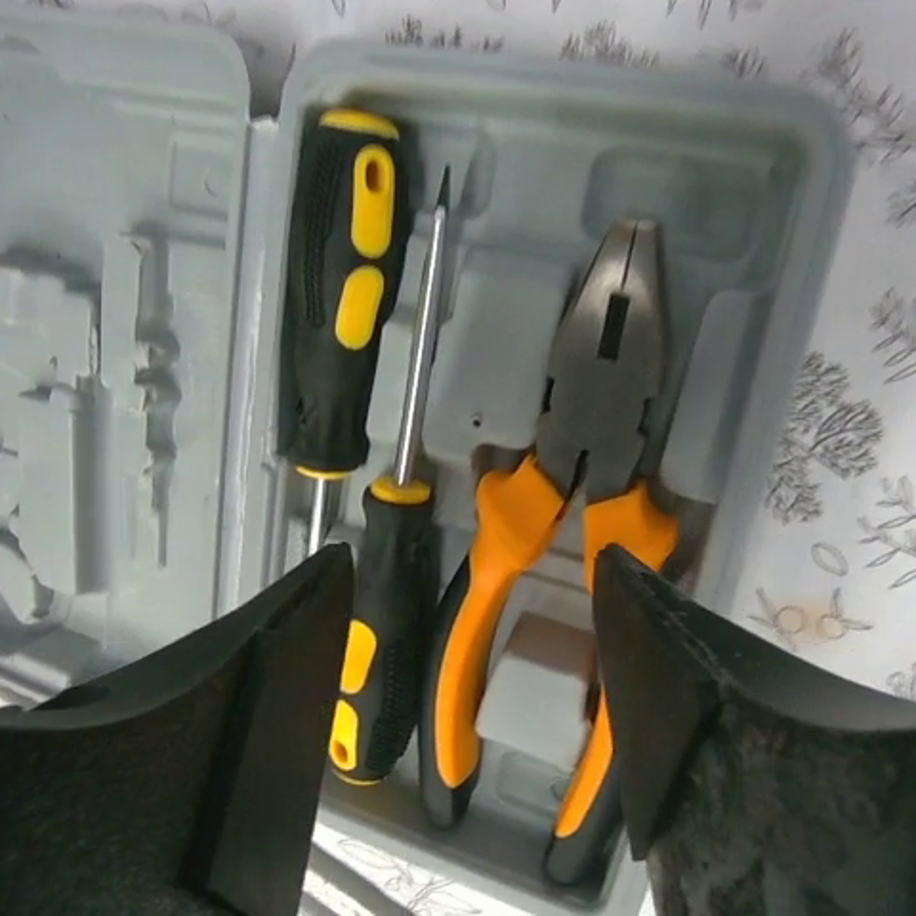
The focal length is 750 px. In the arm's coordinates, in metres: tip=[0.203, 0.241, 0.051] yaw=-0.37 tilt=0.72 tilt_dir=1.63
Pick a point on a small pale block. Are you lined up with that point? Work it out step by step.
Small pale block: pixel (529, 691)
Going straight down, the gripper lands at: (502, 530)
Error right in the picture ≈ 0.005 m
Error up in the picture ≈ -0.043 m
Picture right, in the arm's axes = (cos(yaw), sin(yaw)) = (cos(-0.37), sin(-0.37)) = (0.932, -0.362)
Picture up, in the arm's axes = (-sin(yaw), cos(yaw)) = (0.362, 0.932)
Move = error right × picture right + error up × picture up = 0.005 × (0.932, -0.362) + (-0.043) × (0.362, 0.932) = (-0.011, -0.042) m
New position = tip + move = (0.203, 0.241) + (-0.011, -0.042) = (0.192, 0.199) m
Distance to move = √((-0.011)² + (-0.042)²) = 0.043 m
Lined up (within 0.02 m)? 0.043 ≥ 0.02, so no
